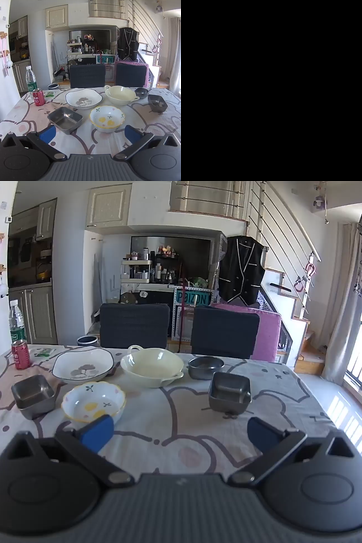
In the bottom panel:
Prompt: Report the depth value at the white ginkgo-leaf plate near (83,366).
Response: 61.3cm

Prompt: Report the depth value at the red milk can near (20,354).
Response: 53.8cm

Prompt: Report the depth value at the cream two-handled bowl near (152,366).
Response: 63.1cm

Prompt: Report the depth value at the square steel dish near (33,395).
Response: 45.1cm

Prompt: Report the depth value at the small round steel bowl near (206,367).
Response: 64.8cm

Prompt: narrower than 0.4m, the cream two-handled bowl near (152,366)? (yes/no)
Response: Yes

